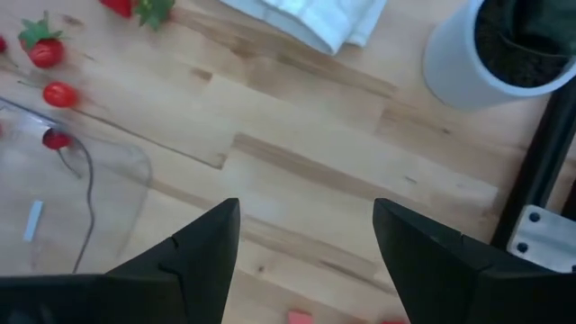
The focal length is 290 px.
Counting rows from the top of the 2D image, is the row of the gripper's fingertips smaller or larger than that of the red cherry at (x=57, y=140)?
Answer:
The row number is larger for the gripper's fingertips.
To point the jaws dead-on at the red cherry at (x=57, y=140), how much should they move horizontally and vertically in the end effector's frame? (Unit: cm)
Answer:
The gripper should go 22.7 centimeters left and 2.2 centimeters down.
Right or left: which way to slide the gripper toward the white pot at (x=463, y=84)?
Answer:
Confirmed: right.
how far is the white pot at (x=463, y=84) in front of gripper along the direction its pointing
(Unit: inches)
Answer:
Roughly 6.2 inches ahead of the tips.
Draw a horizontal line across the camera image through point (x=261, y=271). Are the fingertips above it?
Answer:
Yes.
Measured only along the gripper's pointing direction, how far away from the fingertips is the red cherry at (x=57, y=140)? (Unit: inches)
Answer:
I'd say 6.5 inches.
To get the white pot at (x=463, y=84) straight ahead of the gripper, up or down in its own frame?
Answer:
For pointing at the white pot at (x=463, y=84), the required vertical shift in the gripper's frame is up.
